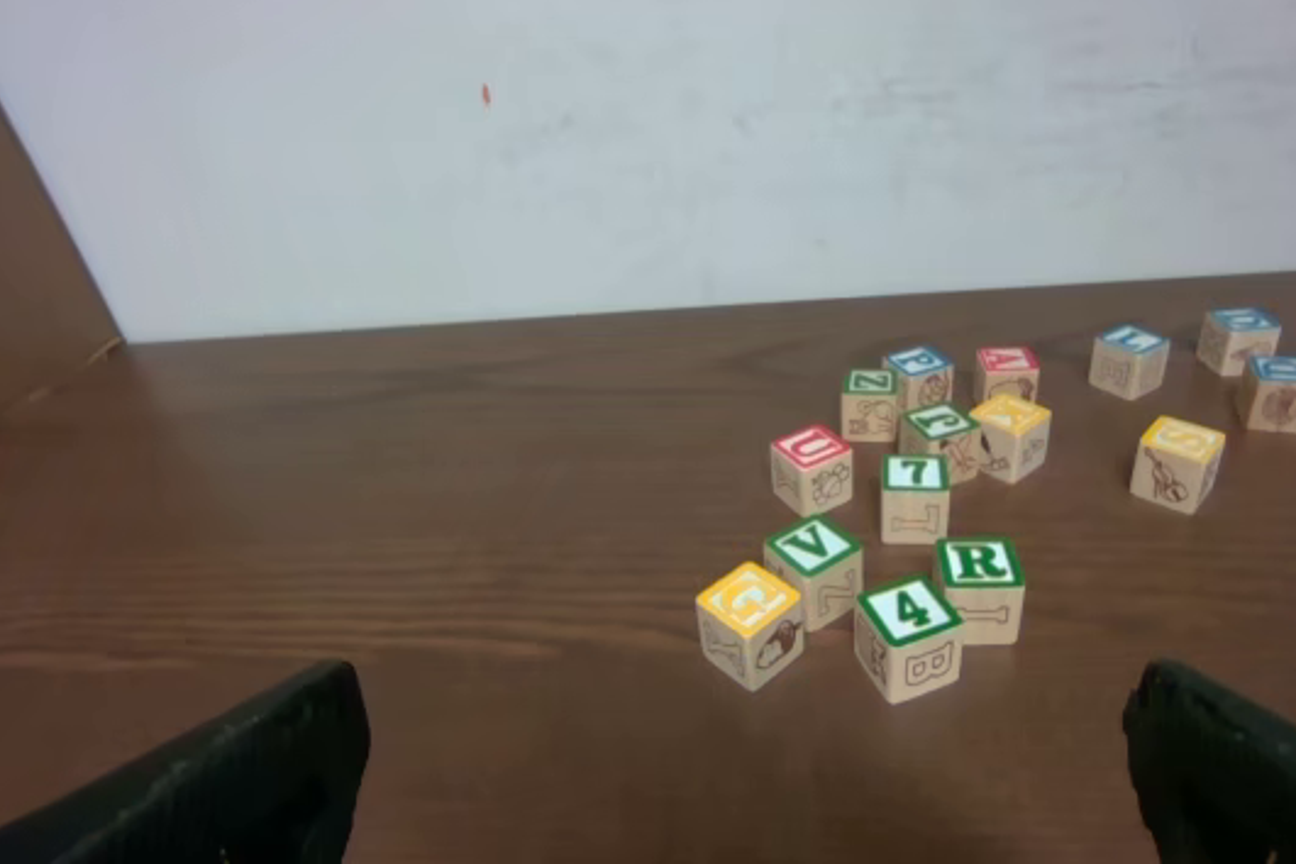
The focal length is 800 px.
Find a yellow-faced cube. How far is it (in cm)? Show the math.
Location: (745, 606)
Edge pixels: (707, 658), (794, 591)
Span in the image = √((794 − 707)² + (658 − 591)²) = 110 px
Real span ≈ 4.4 cm
Depth = focal length × real span ÷ span in the image = 800 × 4.4 ÷ 110 = 32.0 cm
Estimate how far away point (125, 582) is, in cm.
38.6
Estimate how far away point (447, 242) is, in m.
0.603
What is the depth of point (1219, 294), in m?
0.572
